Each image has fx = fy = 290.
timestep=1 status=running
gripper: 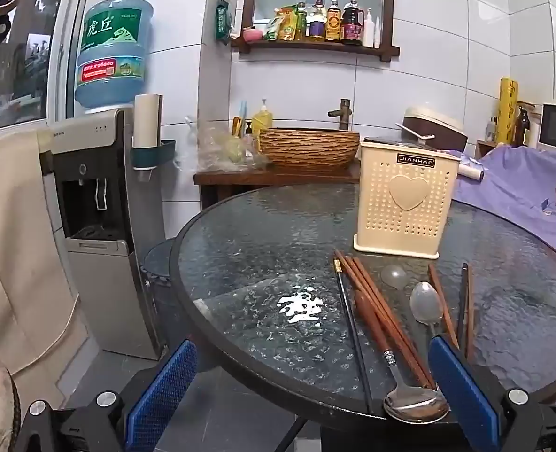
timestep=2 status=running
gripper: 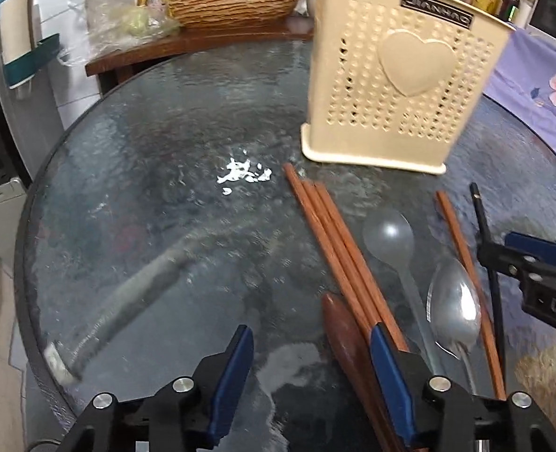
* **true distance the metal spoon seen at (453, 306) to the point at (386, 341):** 7.1 cm
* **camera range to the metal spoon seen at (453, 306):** 13.4 cm
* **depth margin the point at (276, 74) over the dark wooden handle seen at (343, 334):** 25.7 cm
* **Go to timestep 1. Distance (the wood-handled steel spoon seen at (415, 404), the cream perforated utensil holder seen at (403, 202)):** 28.5 cm
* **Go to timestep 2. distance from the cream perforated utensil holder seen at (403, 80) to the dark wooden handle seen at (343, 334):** 17.2 cm
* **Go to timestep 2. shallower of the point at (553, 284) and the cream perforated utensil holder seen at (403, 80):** the point at (553, 284)
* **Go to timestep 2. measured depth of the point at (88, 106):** 69.0 cm
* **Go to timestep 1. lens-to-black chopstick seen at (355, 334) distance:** 24.7 cm
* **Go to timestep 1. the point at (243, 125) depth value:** 130.6 cm
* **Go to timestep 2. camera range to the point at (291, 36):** 60.7 cm
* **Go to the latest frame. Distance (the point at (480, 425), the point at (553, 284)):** 8.4 cm
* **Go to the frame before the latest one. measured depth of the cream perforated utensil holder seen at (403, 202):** 37.4 cm
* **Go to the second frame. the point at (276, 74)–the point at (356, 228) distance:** 30.4 cm
